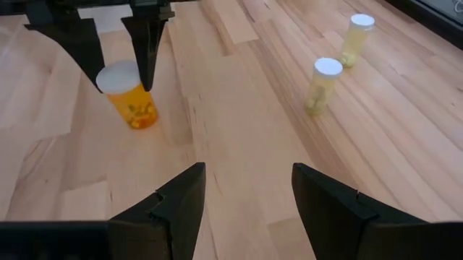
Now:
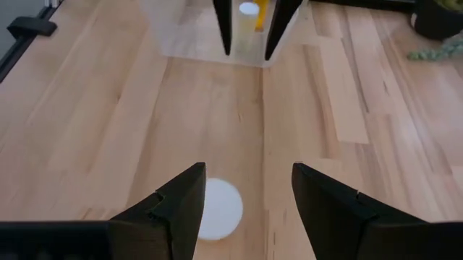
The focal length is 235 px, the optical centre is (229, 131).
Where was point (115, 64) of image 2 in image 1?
[43, 53]
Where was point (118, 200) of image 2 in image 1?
[63, 127]
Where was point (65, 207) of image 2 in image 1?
[19, 145]
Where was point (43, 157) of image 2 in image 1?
out of view
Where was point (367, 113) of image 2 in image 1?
[254, 22]
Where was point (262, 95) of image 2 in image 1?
[169, 36]
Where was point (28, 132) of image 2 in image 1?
out of view
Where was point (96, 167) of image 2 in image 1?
[41, 115]
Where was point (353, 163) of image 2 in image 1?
[248, 52]
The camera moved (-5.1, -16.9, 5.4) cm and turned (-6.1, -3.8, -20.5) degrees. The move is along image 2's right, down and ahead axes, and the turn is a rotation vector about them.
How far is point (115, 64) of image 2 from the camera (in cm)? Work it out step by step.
In image 1: (43, 53)
Lens distortion: small
Without the rotation = (43, 53) rotated by (6.1, 3.8, 20.5) degrees = (101, -30)
Disparity in y = -30 − 64 = -94 px
Pixels from centre = -30 − 131 = -161 px
Depth = (focal length × move down − pixels from centre × move ahead) / disparity = (235 × (-16.9) − (-161) × 5.4) / (-94) = (-3971.5 − (-869.4)) / (-94) = -3102.1 / (-94) = 33.0 cm
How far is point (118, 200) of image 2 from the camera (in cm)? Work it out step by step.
In image 1: (63, 127)
Lens distortion: small
Without the rotation = (63, 127) rotated by (6.1, 3.8, 20.5) degrees = (98, 49)
Disparity in y = 49 − 200 = -151 px
Pixels from centre = 49 − 131 = -82 px
Depth = (focal length × move down − pixels from centre × move ahead) / disparity = (235 × (-16.9) − (-82) × 5.4) / (-151) = (-3971.5 − (-442.8)) / (-151) = -3528.7 / (-151) = 23.4 cm
